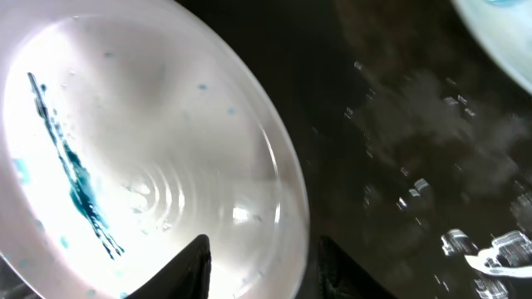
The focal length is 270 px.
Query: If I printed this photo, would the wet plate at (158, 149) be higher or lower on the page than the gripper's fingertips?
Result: The wet plate at (158, 149) is higher in the photo.
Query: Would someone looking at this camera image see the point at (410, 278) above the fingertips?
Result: No.
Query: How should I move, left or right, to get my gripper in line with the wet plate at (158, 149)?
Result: From what I can see, left.
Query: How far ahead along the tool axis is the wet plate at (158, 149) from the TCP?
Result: Around 4.2 cm to go.
